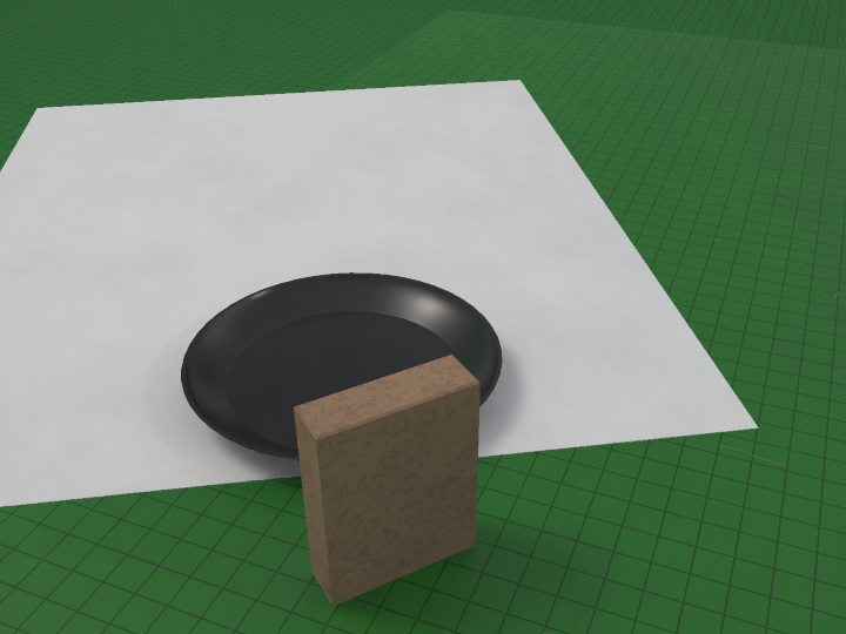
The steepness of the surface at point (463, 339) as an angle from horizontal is 31°.
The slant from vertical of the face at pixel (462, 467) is 0°.
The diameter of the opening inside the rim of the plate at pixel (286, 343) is 14.1 centimetres.
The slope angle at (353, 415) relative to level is 0°.
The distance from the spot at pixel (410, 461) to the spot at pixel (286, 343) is 16.3 centimetres.
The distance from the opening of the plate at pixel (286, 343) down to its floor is 1.2 centimetres.
